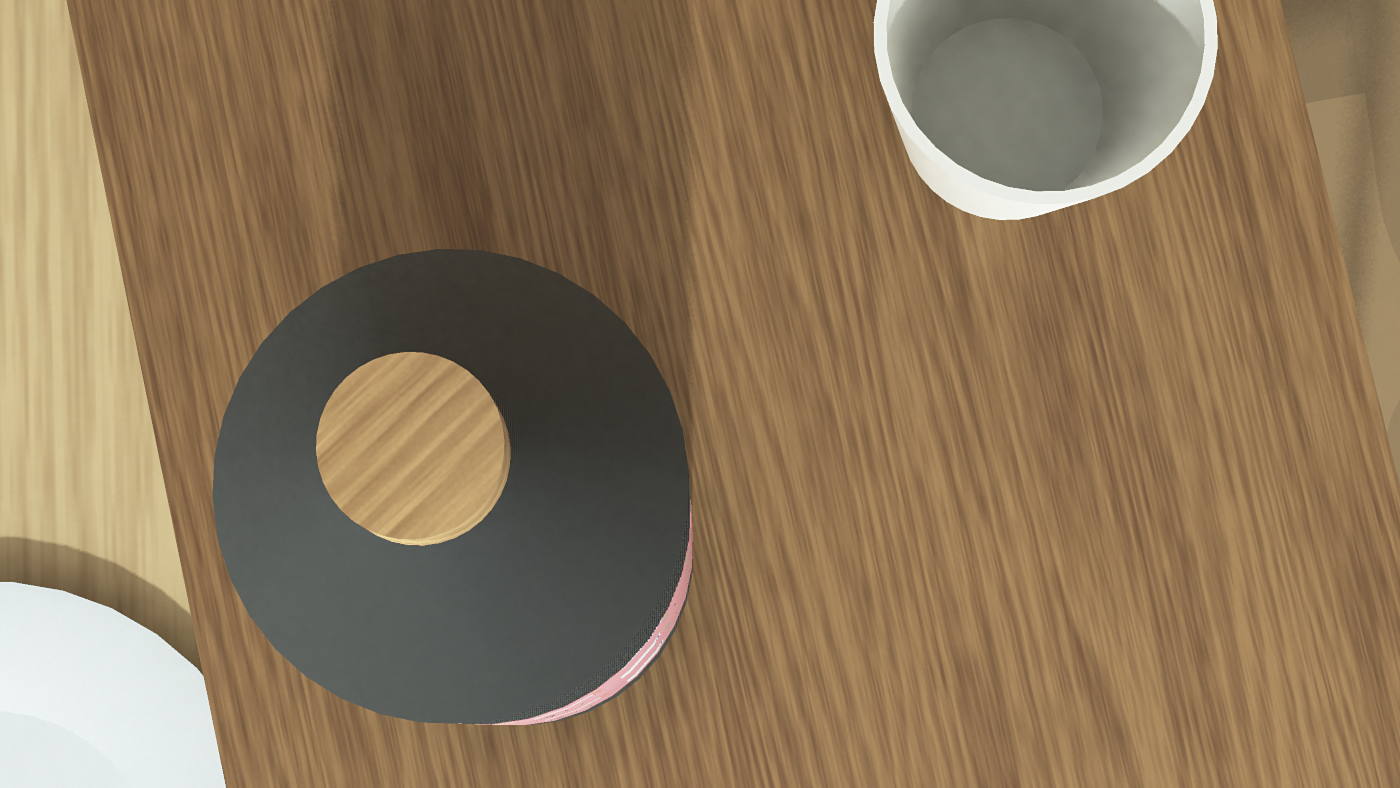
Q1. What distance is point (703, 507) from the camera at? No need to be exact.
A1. 80 centimetres

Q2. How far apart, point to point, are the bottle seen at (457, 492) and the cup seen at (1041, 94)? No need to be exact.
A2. 36 centimetres

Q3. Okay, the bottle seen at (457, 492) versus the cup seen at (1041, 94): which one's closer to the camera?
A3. the bottle

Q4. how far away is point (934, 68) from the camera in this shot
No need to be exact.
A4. 81 centimetres

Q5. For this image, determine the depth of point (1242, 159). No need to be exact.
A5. 81 centimetres

